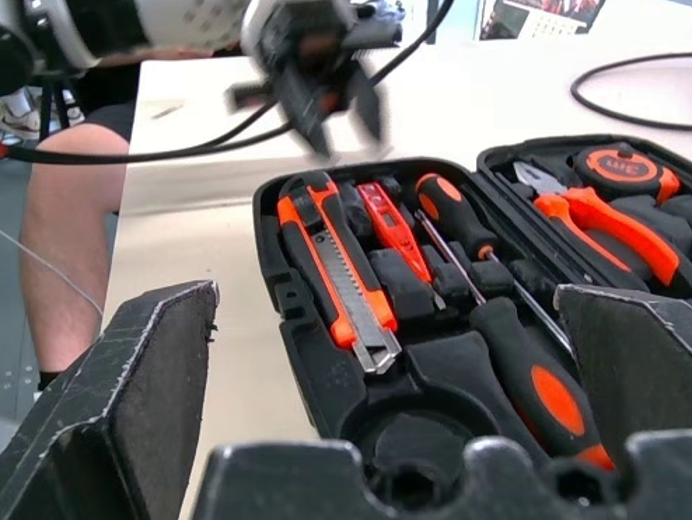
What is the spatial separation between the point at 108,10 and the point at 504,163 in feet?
0.87

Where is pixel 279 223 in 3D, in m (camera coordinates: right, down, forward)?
(-0.038, -0.021, 0.318)

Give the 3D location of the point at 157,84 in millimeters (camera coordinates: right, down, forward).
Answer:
(-203, -189, 604)

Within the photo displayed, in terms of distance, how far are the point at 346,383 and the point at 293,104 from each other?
160 mm

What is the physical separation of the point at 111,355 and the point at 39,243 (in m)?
0.88

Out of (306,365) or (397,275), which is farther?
(397,275)

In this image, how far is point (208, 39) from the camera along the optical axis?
342 millimetres

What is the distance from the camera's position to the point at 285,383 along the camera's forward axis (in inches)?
10.02

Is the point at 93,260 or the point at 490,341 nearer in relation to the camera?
the point at 490,341

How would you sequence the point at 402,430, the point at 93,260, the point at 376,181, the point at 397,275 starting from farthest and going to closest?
the point at 93,260
the point at 376,181
the point at 397,275
the point at 402,430

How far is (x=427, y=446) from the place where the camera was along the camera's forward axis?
20.6 cm

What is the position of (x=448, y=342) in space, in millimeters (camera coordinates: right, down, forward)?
(46, 37, 243)

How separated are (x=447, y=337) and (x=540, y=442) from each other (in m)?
0.07

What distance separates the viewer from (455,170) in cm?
36.3

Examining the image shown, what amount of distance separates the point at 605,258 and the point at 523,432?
0.12 m

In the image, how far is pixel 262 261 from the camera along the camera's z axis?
289 millimetres

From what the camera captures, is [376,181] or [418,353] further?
[376,181]

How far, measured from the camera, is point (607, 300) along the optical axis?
8.6 centimetres

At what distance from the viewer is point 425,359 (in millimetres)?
236

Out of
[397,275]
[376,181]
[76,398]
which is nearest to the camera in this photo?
[76,398]

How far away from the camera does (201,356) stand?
3.63 inches

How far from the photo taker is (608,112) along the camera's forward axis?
53.8 cm

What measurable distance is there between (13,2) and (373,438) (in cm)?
29.9
